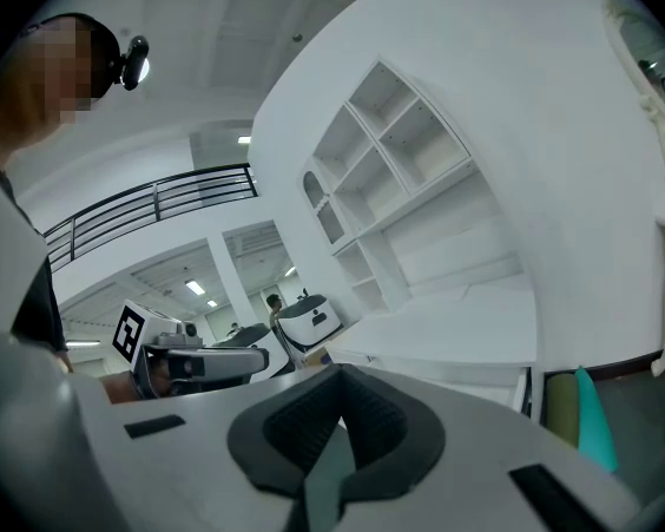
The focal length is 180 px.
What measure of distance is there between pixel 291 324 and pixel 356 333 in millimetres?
818

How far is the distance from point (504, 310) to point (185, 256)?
376.0cm

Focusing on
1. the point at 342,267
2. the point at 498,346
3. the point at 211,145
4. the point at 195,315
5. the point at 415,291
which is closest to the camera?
the point at 498,346

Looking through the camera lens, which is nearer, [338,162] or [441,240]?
[441,240]

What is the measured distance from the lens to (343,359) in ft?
2.92

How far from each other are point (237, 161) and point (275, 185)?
2.32 metres

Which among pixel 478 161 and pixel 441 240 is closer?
pixel 478 161

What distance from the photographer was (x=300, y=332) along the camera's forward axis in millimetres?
1574

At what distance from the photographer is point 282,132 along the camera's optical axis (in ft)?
5.54

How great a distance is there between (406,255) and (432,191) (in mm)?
465

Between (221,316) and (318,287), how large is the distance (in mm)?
4084

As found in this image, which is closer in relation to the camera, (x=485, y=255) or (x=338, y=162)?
(x=485, y=255)

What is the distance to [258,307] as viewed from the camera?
4129 millimetres

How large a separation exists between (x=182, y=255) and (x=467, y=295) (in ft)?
11.87

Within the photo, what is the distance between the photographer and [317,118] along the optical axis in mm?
1225

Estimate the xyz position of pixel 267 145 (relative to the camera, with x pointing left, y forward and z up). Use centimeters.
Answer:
(87.9, 206.7, 160.6)

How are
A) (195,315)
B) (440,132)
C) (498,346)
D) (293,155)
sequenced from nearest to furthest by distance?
(498,346), (440,132), (293,155), (195,315)

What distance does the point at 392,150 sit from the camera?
2.426 ft

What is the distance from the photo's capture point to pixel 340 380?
0.10 meters

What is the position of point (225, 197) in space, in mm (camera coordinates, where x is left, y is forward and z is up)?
(1761, 2619, 1138)

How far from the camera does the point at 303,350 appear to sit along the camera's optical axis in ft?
5.03

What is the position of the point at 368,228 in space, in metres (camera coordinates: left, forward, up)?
(-0.195, 0.947, 0.207)

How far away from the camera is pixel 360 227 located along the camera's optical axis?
106.9cm
